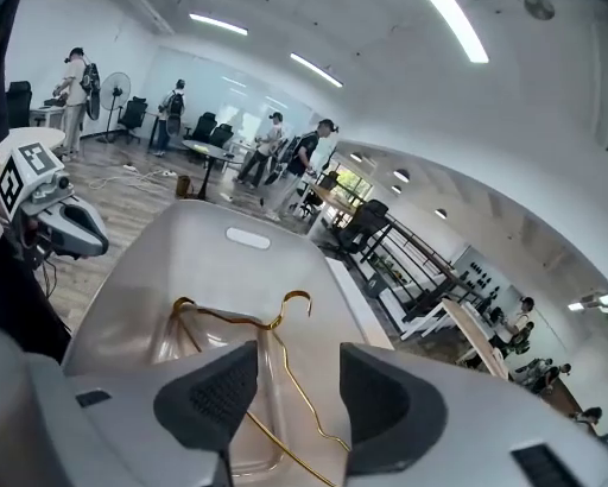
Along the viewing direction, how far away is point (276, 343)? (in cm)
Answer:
34.6 centimeters
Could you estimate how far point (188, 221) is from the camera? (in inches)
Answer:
9.1 inches
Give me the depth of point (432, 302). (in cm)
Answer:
217.0 centimeters
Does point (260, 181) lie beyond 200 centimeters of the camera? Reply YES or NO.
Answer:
YES
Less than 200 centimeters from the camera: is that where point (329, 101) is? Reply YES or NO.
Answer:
NO
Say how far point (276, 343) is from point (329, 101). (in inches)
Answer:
259.7 inches
